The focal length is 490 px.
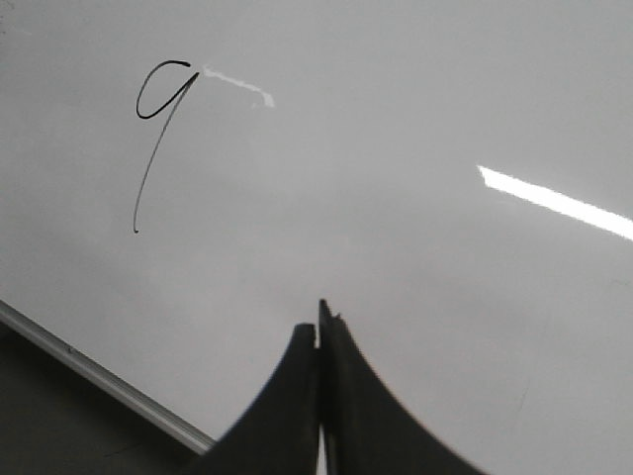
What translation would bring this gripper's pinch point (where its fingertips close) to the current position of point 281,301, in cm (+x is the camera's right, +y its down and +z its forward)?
(-2.8, 2.8, 26.8)

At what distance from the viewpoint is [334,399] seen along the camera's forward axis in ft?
0.269

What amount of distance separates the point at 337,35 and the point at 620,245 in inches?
9.21

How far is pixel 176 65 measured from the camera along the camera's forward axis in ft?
1.353

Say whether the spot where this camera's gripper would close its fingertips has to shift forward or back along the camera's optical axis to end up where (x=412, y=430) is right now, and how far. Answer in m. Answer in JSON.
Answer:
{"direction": "back", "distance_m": 0.046}

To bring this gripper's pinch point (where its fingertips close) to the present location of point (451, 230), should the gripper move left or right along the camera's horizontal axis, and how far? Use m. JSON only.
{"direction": "right", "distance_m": 0.091}

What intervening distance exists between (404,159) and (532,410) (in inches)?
7.31

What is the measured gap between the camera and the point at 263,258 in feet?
1.278

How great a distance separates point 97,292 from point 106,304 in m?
0.015

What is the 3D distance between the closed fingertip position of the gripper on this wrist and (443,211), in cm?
23.8

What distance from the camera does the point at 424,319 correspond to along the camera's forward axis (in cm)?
34.3

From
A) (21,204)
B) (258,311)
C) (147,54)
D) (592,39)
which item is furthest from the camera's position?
(21,204)

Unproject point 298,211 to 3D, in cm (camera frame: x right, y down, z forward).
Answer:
(-1.2, -1.1, 37.5)

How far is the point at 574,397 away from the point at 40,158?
19.11 inches

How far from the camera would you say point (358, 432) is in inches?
2.76

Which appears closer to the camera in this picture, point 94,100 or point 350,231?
point 350,231

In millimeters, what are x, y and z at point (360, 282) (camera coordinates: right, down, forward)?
(35, 42, 359)

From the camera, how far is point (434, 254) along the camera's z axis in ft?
1.108

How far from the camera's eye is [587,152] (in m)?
0.301

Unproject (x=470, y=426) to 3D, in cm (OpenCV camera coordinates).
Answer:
(10.7, 13.6, 33.5)

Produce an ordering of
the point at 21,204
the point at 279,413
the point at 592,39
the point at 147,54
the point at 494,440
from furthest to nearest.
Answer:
the point at 21,204, the point at 147,54, the point at 494,440, the point at 592,39, the point at 279,413

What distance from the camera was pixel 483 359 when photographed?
1.082 feet

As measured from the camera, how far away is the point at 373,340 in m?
0.357

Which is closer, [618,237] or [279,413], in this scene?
[279,413]

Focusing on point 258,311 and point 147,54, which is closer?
point 258,311

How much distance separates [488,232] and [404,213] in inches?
2.24

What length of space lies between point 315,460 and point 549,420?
310 millimetres
